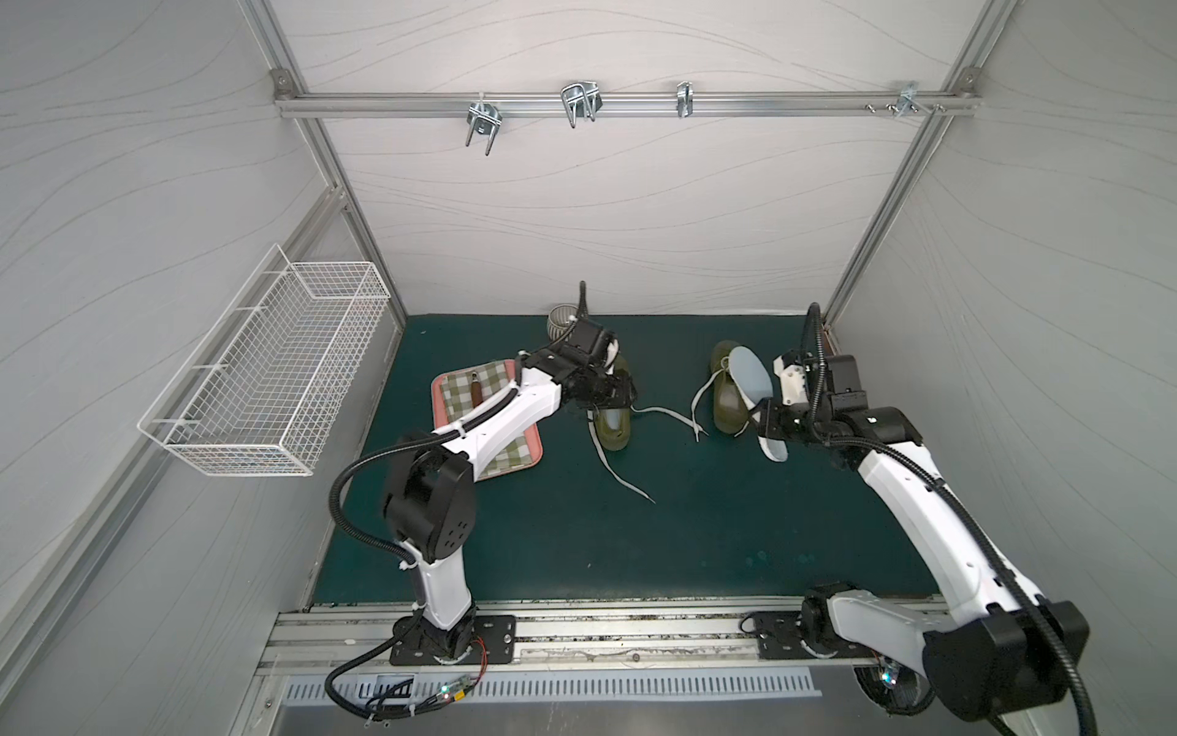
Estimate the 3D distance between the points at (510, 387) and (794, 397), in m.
0.444
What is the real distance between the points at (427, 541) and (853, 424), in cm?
50.7
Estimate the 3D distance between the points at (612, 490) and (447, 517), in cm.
51.1
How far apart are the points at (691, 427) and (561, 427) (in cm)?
29.4
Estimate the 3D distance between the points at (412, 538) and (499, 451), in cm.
13.1
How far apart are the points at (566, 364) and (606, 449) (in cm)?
38.8
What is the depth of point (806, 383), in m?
0.631
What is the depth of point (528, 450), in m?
0.970
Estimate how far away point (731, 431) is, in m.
0.998
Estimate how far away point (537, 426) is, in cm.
100.8
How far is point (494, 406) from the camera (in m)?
0.540
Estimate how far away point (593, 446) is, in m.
0.986
